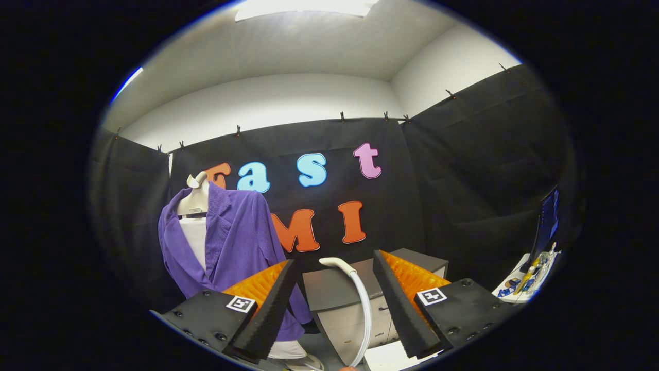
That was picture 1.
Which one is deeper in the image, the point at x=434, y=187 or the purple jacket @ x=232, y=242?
The point at x=434, y=187.
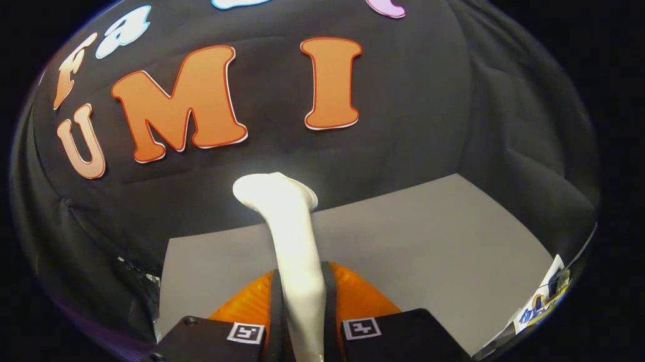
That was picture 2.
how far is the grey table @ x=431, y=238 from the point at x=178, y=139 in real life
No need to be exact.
About 25 inches, straight-line.
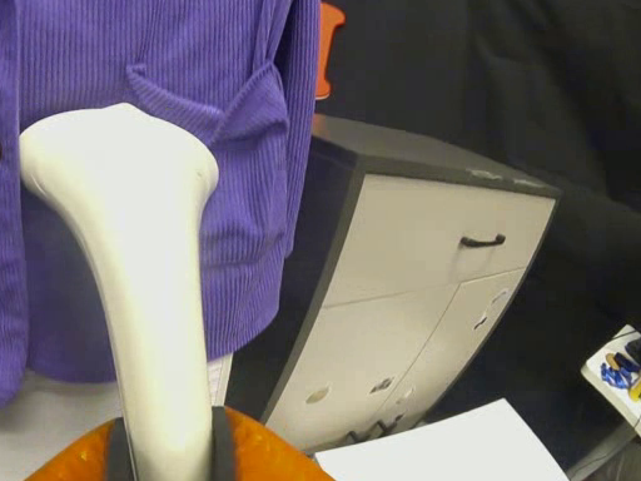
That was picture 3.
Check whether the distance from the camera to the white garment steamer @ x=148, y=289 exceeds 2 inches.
Yep.
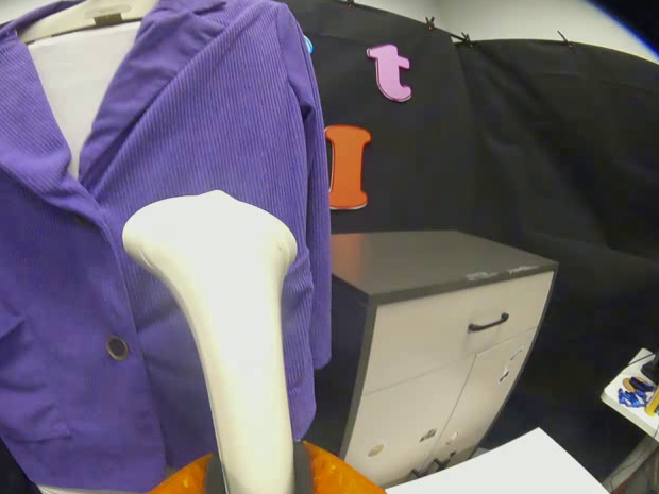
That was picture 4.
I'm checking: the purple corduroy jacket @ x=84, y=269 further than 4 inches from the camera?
Yep.
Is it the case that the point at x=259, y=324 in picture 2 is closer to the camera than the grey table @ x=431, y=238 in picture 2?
Yep.
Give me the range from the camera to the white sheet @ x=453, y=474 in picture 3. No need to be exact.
23 inches from the camera.
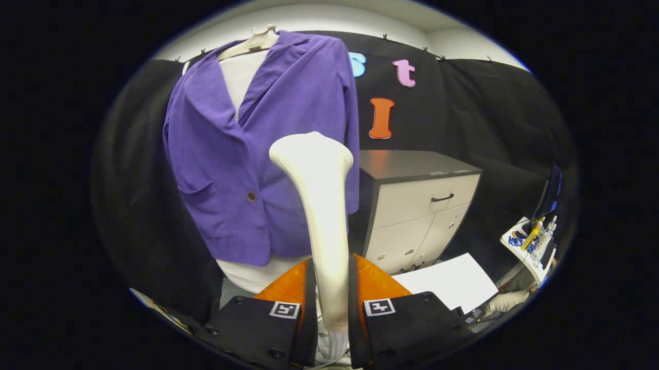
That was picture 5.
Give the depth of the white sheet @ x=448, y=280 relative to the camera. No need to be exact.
About 21 inches.
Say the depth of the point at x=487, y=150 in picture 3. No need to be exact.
It's about 54 inches away.
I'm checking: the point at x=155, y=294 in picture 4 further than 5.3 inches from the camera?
Yep.
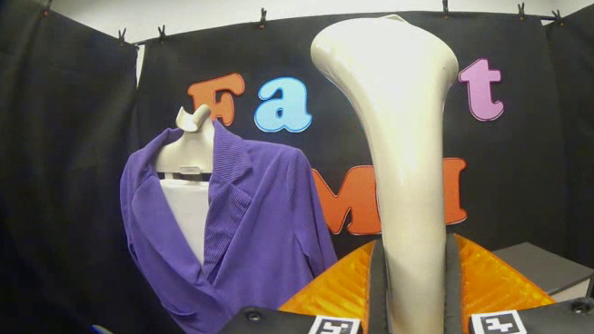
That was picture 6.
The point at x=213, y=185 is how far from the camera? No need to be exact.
Maybe 21 inches.
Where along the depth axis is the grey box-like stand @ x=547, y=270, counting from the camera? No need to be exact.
Somewhere near 21 inches.
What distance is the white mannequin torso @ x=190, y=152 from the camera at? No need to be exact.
The white mannequin torso @ x=190, y=152 sits about 23 inches away.
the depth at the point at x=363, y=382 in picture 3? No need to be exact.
It's 23 inches away.
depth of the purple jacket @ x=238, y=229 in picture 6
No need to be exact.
Maybe 21 inches.
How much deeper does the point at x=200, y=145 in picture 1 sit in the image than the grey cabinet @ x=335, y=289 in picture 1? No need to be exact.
The gap is 22 inches.
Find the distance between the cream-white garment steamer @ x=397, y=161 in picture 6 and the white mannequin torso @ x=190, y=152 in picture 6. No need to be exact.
Roughly 21 inches in a straight line.
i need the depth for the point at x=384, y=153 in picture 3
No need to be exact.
Its depth is about 15 inches.
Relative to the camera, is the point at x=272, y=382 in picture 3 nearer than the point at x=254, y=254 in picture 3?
Nope.
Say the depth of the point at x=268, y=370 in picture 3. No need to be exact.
Depth: 17 inches.
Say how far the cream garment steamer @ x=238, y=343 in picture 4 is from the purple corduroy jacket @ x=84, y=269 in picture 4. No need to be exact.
Estimated: 8 inches.
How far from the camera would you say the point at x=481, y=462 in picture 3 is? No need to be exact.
25 inches, roughly.
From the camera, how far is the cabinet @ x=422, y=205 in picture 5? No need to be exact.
I'd estimate 18 inches.
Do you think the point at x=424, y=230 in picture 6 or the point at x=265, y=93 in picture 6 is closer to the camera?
Pretty sure it's the point at x=424, y=230 in picture 6.
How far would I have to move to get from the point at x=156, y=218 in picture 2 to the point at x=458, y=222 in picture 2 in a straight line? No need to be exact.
Somewhere around 35 inches.
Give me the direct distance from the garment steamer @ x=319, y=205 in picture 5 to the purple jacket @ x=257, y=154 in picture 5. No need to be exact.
Somewhere around 8 inches.
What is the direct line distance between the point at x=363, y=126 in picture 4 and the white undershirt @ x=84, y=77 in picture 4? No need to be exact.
Best guess: 41 inches.
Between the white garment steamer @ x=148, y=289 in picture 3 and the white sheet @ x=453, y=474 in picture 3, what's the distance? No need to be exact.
Looks like 29 inches.
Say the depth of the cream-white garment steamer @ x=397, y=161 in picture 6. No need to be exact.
Roughly 5 inches from the viewpoint.
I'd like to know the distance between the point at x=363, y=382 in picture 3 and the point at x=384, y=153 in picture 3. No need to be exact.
Approximately 15 inches.
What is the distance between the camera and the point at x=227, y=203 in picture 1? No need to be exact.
16 inches, roughly.
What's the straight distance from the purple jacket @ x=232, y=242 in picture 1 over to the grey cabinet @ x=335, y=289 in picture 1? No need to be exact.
Around 16 inches.
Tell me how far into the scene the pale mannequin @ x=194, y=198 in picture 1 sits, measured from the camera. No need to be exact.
Looks like 16 inches.
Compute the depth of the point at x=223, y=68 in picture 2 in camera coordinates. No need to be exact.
16 inches, roughly.
